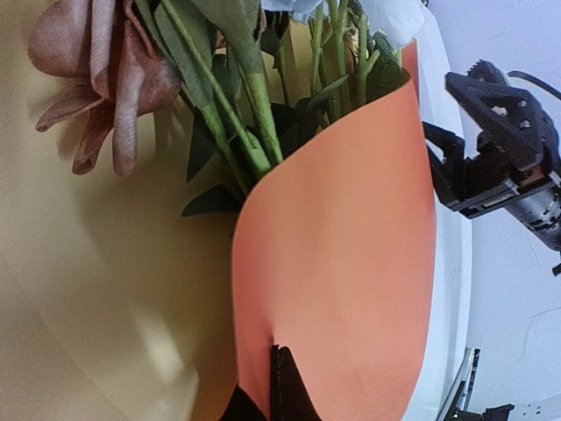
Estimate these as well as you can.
Taking the spot at [450, 73] as the reference, the spot at [509, 327] is farther away by 0.299m.
Seen from the camera, the spot at [274, 298] lies at a depth of 0.089m.
Between the spot at [261, 226] and the spot at [533, 229], the nearer to the camera turns out to be the spot at [261, 226].
The z-distance from the camera to the spot at [502, 385] is 0.475m.
The camera sees the spot at [180, 404] at a depth of 0.088m.
Between the spot at [502, 385] and the spot at [533, 229], the distance is 0.586m.
